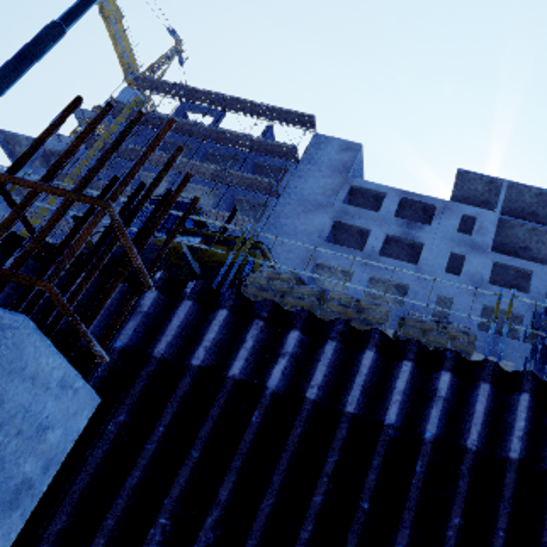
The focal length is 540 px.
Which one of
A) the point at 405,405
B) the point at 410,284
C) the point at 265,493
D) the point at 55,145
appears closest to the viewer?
the point at 265,493

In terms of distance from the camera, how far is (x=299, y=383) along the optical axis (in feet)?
22.1

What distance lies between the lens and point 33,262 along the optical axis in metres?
8.39

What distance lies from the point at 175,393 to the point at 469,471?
3.58 meters

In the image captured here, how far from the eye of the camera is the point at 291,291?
8.92 meters

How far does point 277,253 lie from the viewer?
39800 millimetres

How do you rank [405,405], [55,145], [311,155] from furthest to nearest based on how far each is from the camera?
[55,145], [311,155], [405,405]

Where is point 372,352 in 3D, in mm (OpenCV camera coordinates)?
(1275, 1008, 6715)

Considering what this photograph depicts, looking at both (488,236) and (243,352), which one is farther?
(488,236)

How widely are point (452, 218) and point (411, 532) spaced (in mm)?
37705

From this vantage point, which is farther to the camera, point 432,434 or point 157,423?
point 157,423

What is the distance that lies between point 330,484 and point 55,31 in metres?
11.6

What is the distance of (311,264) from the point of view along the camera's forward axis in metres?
38.9

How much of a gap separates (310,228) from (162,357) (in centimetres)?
3451

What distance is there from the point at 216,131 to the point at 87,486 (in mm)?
42542

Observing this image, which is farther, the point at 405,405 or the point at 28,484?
the point at 405,405

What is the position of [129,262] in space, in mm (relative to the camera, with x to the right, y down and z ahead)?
(-583, -22, 2517)

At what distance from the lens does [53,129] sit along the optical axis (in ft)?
8.65

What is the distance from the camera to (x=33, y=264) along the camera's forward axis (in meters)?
8.38

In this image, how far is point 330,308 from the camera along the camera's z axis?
27.6 feet

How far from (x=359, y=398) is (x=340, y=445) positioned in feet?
2.16

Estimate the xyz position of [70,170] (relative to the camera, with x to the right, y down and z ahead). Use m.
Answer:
(-14.77, -7.22, 47.14)

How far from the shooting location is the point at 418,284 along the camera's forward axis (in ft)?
121
